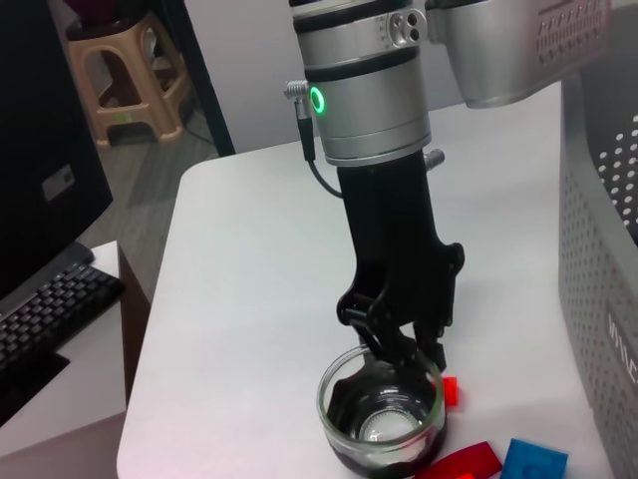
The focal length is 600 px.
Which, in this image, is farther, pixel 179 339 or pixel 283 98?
pixel 283 98

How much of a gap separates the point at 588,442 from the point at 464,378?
0.083 meters

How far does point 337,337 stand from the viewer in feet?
1.497

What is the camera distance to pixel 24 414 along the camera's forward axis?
0.741 metres

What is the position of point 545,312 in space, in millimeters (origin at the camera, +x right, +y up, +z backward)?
(156, -49, -429)

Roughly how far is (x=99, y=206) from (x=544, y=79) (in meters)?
0.743

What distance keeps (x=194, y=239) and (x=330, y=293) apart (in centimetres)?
17.0

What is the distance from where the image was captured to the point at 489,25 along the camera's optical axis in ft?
0.837

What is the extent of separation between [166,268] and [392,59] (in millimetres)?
353

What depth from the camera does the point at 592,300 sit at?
315 millimetres

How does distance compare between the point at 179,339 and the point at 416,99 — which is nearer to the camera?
the point at 416,99

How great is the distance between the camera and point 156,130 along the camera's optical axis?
241.0cm

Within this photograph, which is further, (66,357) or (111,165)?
(111,165)

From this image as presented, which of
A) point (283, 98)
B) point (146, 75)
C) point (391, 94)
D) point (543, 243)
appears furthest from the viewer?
point (146, 75)

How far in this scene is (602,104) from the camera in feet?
1.227

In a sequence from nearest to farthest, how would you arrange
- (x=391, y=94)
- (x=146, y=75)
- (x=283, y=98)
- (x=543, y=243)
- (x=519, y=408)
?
1. (x=391, y=94)
2. (x=519, y=408)
3. (x=543, y=243)
4. (x=283, y=98)
5. (x=146, y=75)

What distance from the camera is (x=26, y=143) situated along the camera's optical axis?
2.409 ft

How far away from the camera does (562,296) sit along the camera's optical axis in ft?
1.324

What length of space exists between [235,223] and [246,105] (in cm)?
25.6

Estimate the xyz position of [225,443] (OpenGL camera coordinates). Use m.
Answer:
(-0.066, -0.134, -0.407)

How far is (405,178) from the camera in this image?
0.307 m

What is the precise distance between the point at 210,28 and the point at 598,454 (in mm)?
615

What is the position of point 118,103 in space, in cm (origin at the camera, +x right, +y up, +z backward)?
(-85.9, 58.2, -252.9)
